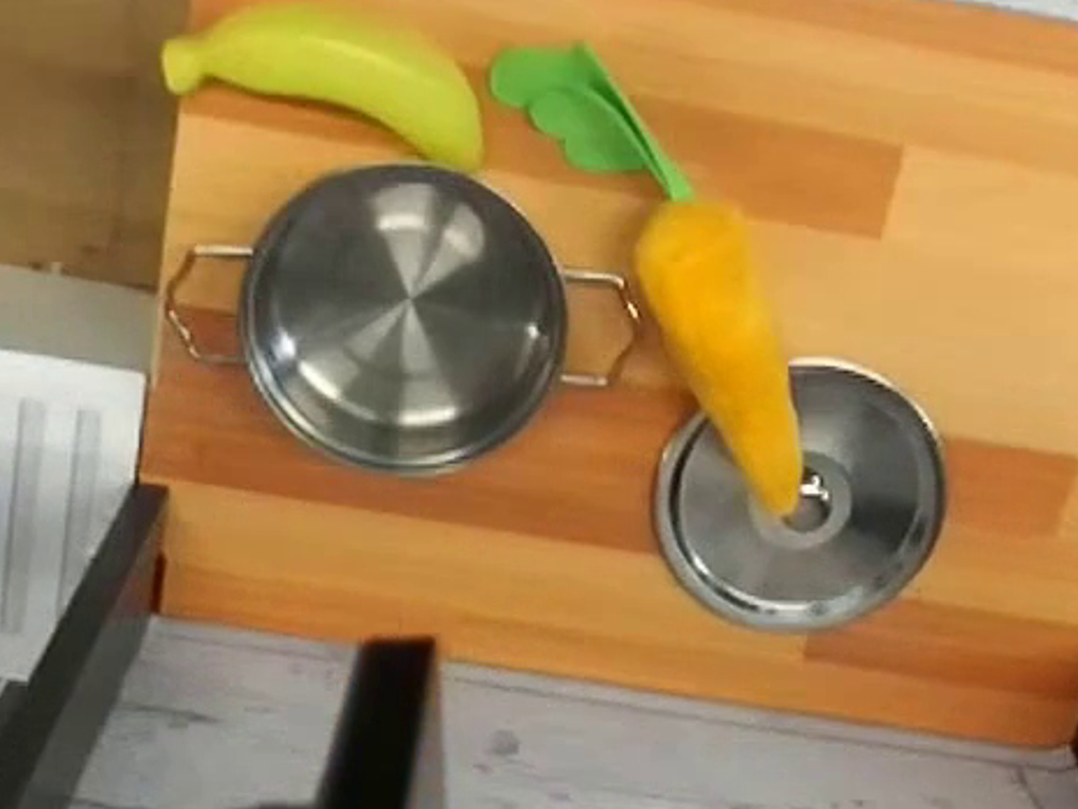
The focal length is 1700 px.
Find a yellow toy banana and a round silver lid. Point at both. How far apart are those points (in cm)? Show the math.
Yellow toy banana: pixel (344, 73), depth ≈ 50.9 cm
Round silver lid: pixel (865, 483), depth ≈ 58.5 cm
Difference across the image ≈ 20.6 cm
Depth difference = 58.5 − 50.9 = 7.6 cm
Total distance = √(difference across the image² + depth difference²) = √(20.6² + 7.6²) = 22.0 cm
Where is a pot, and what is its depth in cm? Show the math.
Position in the image: (406, 318)
Edges: (310, 446), (490, 185)
Apparent size = √((490 − 310)² + (446 − 185)²) = 317 px
Real size ≈ 10.1 cm
Distance = focal length × real size ÷ apparent size = 1700 × 10.1 ÷ 317 = 54.2 cm
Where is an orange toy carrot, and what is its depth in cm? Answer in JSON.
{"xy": [722, 330], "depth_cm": 53.0}
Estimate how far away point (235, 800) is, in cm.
50.0
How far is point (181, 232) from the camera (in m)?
0.544
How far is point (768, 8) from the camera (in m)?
0.532
